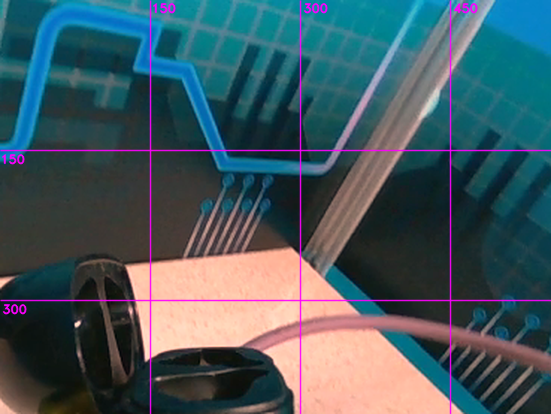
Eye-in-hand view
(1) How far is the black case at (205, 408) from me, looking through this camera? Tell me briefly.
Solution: The depth is 2.6 inches.
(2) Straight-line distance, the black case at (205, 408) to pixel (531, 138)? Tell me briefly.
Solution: About 31.4 inches apart.
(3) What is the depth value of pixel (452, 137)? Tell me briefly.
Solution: 33.4 inches.
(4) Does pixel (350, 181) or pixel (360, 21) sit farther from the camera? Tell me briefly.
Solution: Pixel (350, 181), I'd say.
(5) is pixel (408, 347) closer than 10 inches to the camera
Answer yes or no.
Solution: no
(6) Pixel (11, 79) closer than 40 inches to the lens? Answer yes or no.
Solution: yes
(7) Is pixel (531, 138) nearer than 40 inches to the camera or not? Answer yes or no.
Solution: yes
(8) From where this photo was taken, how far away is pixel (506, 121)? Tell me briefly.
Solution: Looks like 31.6 inches.
